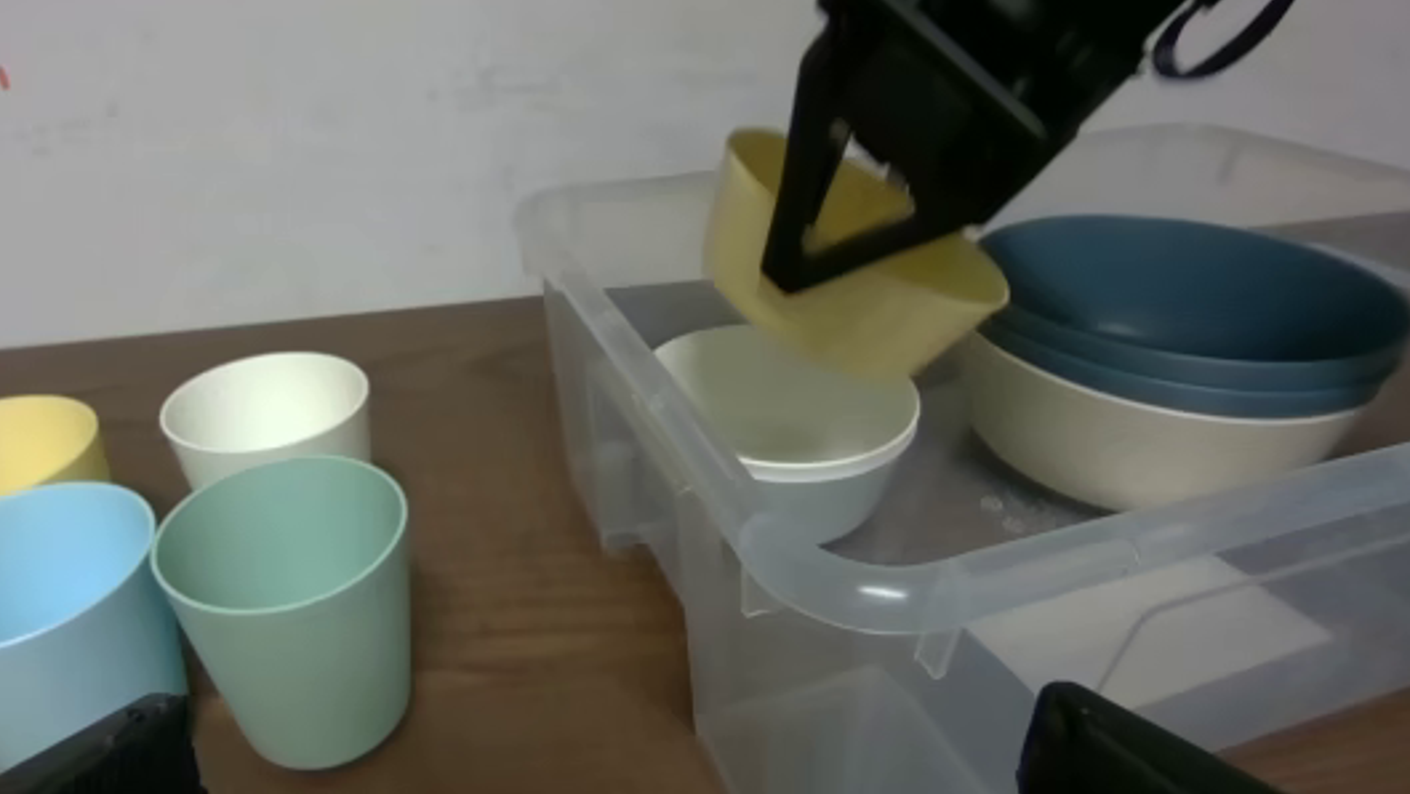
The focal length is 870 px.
**Question:** If someone behind the camera can't find the pale green cup at (281, 544), should I say check to the right or left of the light blue cup at (19, 574)?
**Answer:** right

**Question:** If the container at (1235, 608) were pushed directly toward the centre of the photo, which way would it move in the image, right or left?
**Answer:** left

**Question:** After a left-right flip of the picture, where would the yellow cup at (9, 443) sit relative to the pale green cup at (281, 544): right or left?
**Answer:** right

**Question:** A vertical line starts at the photo's centre and slides sideways. To reach a side edge without ever crossing the container at (1235, 608), which way should it slide, right or left?
**Answer:** left

